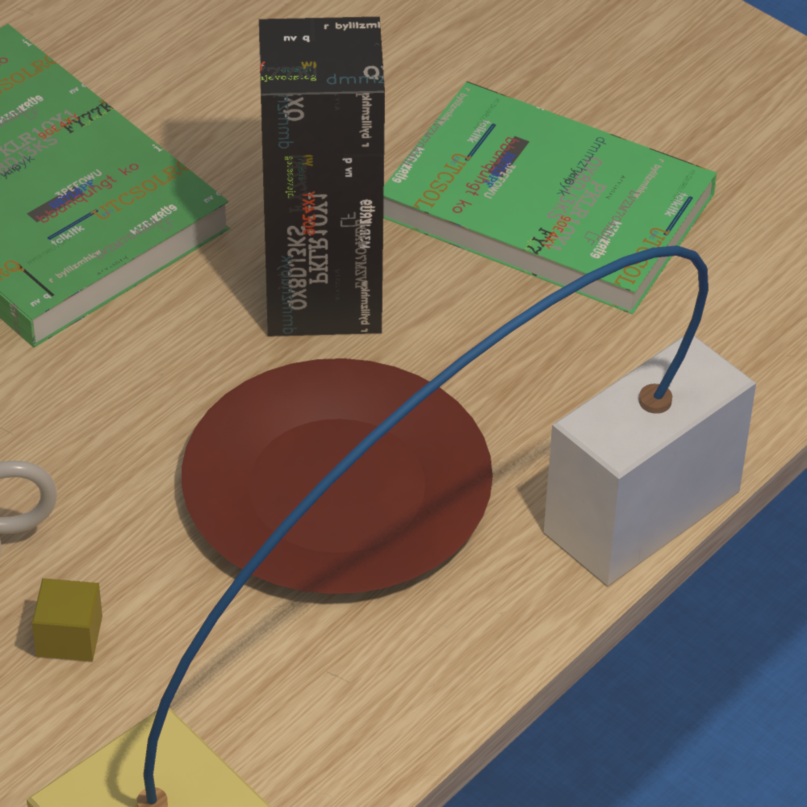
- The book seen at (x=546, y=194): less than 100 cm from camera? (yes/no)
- No.
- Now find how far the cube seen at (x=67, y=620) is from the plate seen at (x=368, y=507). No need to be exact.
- 21 cm.
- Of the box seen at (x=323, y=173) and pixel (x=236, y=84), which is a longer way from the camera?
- Pixel (x=236, y=84).
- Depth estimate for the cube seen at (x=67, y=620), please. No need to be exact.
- 167 cm.
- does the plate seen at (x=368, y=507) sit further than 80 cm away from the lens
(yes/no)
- Yes.
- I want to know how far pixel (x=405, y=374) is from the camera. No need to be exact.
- 182 cm.
